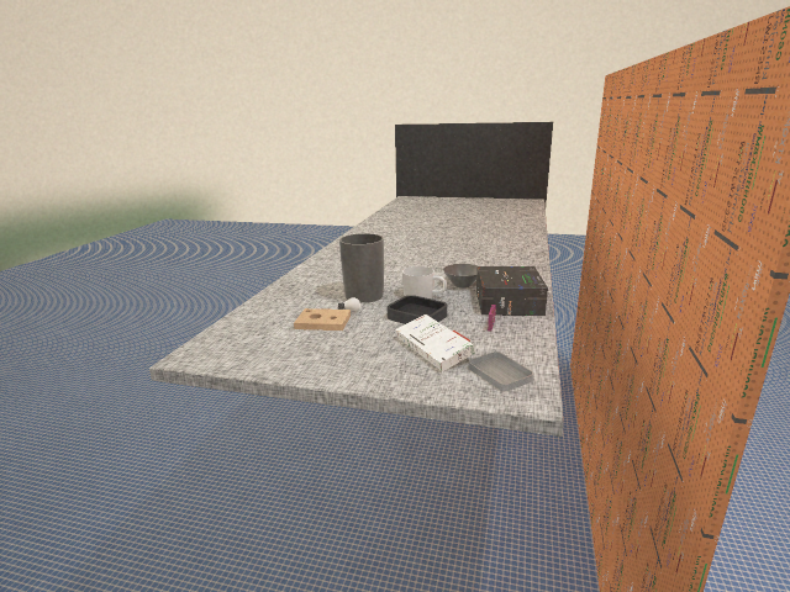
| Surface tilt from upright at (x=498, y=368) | 90° |
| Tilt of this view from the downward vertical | 69° |
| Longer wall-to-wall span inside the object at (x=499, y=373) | 96 mm |
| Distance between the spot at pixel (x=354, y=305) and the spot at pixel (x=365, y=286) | 70 mm |
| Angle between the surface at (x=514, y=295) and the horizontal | 90° |
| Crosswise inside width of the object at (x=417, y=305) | 88 mm |
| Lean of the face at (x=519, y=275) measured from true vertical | 90° |
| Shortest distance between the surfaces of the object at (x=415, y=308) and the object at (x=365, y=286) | 74 mm |
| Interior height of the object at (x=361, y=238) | 146 mm |
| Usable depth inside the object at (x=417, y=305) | 19 mm |
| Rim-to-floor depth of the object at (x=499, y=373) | 11 mm |
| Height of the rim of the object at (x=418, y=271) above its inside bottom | 62 mm |
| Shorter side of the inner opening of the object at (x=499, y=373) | 69 mm |
